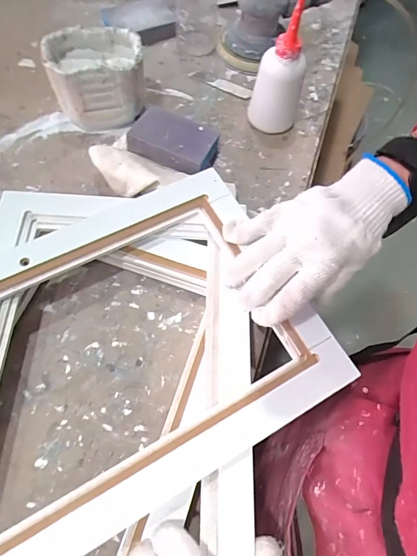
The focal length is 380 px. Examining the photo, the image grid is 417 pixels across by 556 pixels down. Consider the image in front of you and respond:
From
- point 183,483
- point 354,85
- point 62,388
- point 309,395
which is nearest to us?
point 183,483

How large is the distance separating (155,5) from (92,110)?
0.252 meters

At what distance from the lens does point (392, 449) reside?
0.925 feet

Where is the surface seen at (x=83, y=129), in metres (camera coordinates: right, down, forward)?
(-0.166, -0.198, 0.504)

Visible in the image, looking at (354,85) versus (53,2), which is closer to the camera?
(53,2)

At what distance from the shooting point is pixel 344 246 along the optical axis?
318mm

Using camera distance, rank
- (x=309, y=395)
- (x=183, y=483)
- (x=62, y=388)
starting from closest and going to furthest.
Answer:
(x=183, y=483)
(x=309, y=395)
(x=62, y=388)

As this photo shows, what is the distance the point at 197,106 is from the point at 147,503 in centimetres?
49.0

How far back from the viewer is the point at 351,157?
1.090m

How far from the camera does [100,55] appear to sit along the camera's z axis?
492mm

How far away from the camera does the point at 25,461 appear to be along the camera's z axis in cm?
33.8

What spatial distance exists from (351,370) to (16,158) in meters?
0.461

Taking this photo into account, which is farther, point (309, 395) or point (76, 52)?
point (76, 52)

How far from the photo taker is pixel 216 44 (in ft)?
1.941

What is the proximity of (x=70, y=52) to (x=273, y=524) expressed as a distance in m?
0.588

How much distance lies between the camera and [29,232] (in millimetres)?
381

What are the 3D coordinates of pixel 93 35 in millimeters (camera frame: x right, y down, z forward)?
(-144, -302, 474)

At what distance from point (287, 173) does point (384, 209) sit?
198 mm

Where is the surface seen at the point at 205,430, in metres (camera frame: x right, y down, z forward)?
(-0.003, 0.121, 0.301)

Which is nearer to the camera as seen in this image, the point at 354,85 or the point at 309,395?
the point at 309,395

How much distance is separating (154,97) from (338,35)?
341 millimetres

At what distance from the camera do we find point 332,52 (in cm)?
61.2

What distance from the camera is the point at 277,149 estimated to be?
0.514 meters
